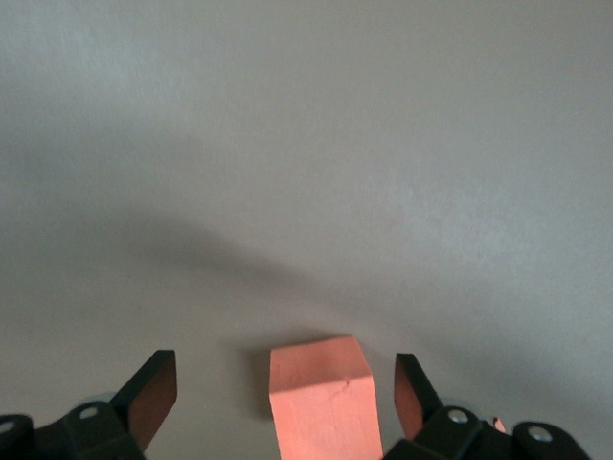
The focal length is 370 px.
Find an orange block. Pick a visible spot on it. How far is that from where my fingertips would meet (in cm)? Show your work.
Where the fingertips would meet: at (286, 374), depth: about 16.4 cm
Orange block: at (320, 394), depth: about 21.6 cm
Forward = object depth - fingertip depth = 21.6 - 16.4 = 5.2 cm
Right of the fingertips: about 1.7 cm
Down from the fingertips: about 3.1 cm
Straight-line distance = sqrt(forward^2 + right^2 + down^2) = sqrt(5.2^2 + 1.7^2 + 3.1^2) = 6.3 cm
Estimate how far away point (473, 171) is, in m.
0.259
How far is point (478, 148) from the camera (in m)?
0.257
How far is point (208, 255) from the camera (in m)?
0.256
